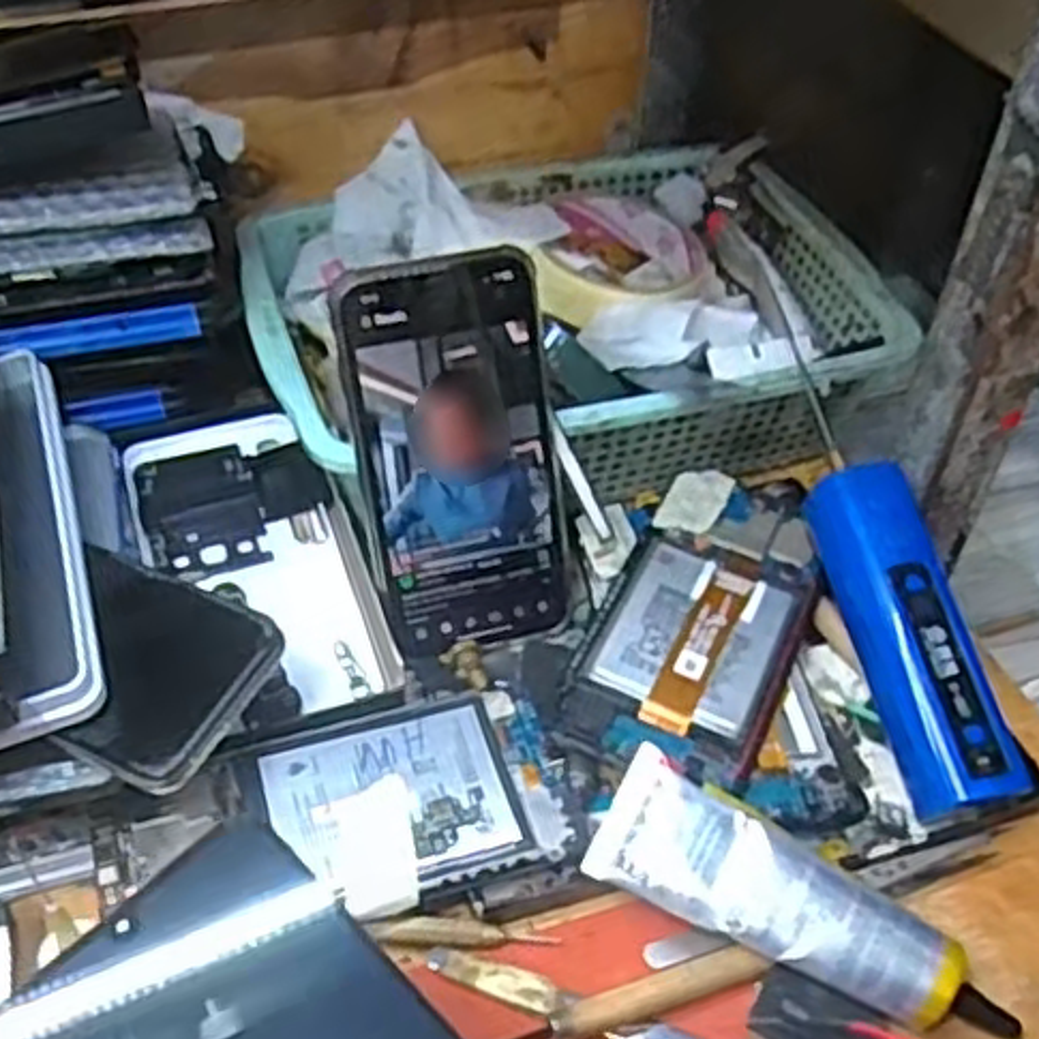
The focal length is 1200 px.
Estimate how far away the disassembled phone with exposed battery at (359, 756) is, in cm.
41.2
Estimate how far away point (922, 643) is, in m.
0.423
